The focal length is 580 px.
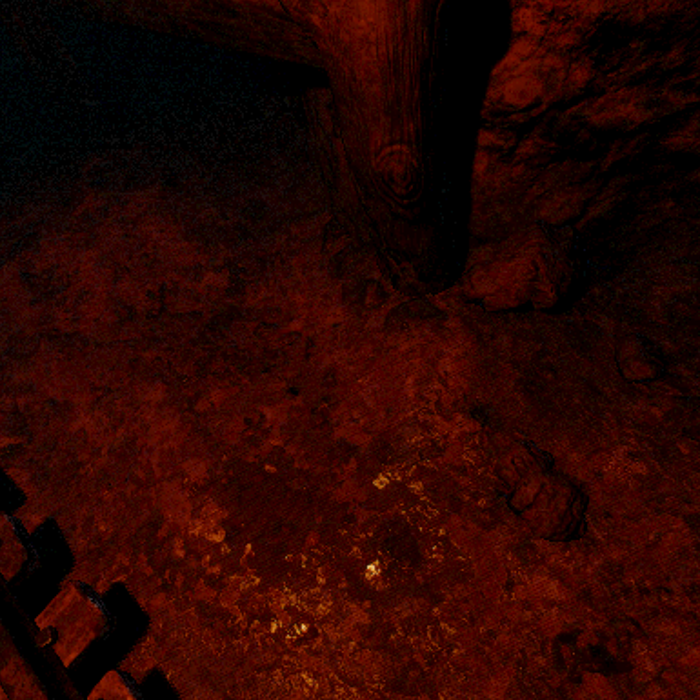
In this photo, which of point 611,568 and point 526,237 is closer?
point 611,568

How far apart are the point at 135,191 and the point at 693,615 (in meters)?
2.93

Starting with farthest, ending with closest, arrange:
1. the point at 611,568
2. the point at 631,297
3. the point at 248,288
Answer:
the point at 248,288, the point at 631,297, the point at 611,568

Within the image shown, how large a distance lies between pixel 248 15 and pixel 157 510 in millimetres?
1797

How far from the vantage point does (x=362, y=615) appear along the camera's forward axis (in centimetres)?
175

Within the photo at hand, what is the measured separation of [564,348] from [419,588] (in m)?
0.92

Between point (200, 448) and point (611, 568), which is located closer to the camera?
point (611, 568)

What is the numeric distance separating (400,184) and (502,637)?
129 cm

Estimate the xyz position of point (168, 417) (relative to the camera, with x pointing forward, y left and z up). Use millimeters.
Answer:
(2279, 736, -269)

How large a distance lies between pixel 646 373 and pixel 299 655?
1.35 metres

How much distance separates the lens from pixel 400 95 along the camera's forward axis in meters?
1.50

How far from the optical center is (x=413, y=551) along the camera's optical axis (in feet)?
5.93

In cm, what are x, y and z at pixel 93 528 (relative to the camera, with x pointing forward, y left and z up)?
(214, 98, -68)

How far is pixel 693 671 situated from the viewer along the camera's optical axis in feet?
4.98

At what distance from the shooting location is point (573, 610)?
1653 millimetres

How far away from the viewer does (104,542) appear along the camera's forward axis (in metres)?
2.08

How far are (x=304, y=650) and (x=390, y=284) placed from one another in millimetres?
1278

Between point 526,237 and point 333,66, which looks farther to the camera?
point 526,237

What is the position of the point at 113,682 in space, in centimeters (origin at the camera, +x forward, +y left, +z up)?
(155, 65, -91)

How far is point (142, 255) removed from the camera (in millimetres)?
2837

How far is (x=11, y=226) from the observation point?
10.0 feet

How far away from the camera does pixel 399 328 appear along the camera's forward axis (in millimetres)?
2142

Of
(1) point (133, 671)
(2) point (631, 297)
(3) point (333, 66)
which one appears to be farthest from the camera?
(2) point (631, 297)
